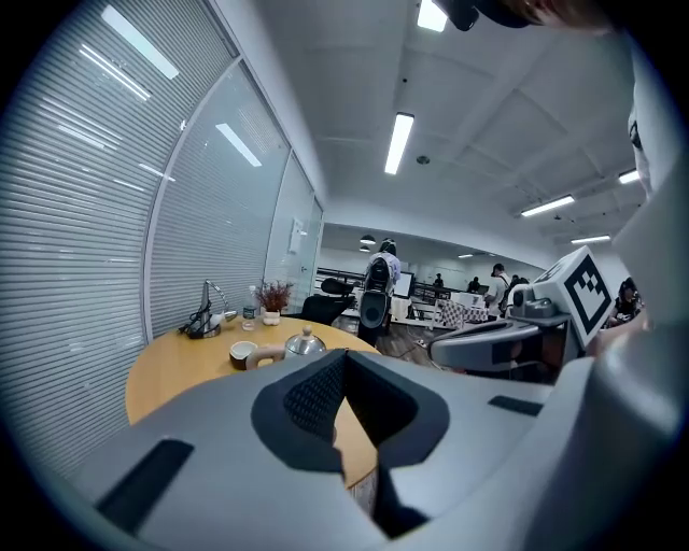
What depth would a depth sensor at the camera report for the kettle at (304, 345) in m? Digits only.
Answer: 0.4
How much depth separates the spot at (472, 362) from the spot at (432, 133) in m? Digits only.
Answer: 2.0
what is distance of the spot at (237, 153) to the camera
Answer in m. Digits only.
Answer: 0.8
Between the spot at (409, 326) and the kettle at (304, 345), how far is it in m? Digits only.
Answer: 3.7
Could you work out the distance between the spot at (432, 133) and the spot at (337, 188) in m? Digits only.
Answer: 2.3
